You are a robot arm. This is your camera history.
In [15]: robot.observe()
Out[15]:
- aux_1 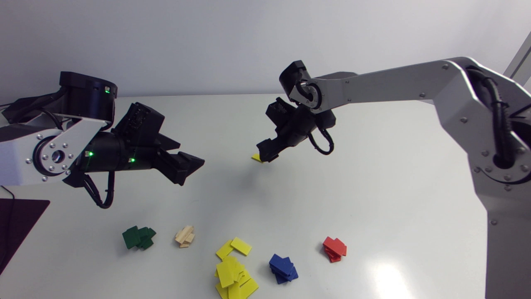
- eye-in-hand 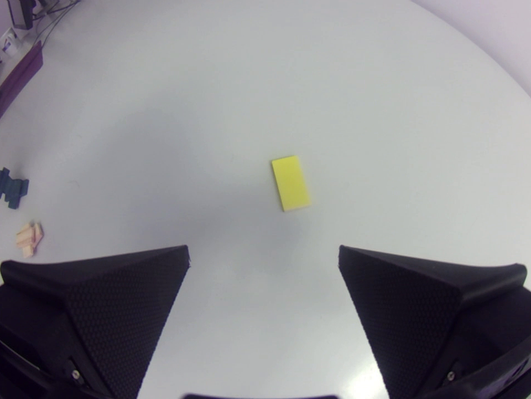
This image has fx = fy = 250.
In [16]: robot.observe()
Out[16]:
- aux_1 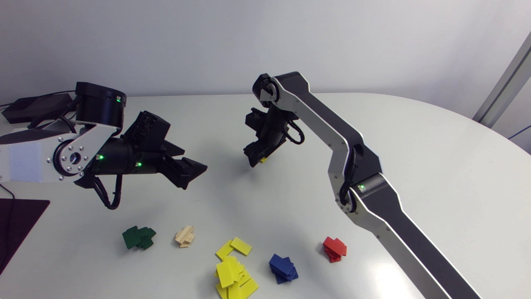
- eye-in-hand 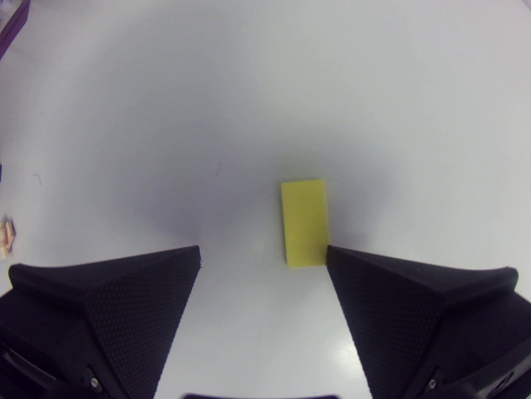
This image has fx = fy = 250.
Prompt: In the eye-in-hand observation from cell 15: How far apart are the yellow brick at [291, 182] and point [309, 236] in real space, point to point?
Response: About 43mm, straight-line.

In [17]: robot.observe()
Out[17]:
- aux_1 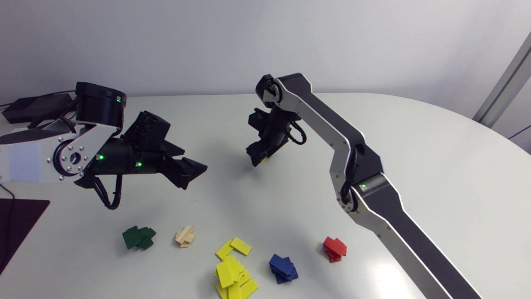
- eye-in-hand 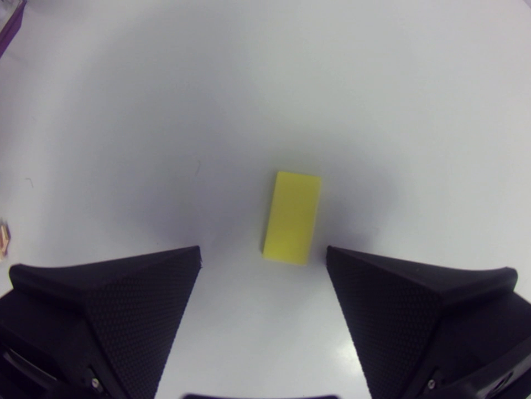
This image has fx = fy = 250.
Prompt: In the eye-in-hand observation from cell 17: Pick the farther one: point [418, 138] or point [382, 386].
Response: Point [418, 138] is the farther one.

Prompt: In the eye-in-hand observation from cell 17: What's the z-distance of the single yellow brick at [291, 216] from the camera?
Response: Its depth is about 116mm.

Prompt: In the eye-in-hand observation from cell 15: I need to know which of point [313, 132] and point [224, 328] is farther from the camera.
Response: I think point [313, 132].

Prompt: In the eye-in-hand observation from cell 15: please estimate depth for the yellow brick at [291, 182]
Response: Estimated at 194mm.

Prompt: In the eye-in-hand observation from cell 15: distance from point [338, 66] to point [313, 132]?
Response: About 92mm, straight-line.

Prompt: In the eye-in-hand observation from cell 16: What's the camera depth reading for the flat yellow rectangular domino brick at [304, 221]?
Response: It's 118mm away.

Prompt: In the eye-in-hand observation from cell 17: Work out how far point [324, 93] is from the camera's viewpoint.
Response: Maybe 122mm.

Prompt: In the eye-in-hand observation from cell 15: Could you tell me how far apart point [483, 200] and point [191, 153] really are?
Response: That's roughly 283mm.

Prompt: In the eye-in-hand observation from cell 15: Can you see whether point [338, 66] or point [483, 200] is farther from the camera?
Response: Point [338, 66] is the more distant one.

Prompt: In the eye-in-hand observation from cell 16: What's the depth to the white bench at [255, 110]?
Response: About 128mm.

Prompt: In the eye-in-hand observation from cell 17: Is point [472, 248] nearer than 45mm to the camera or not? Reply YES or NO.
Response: NO

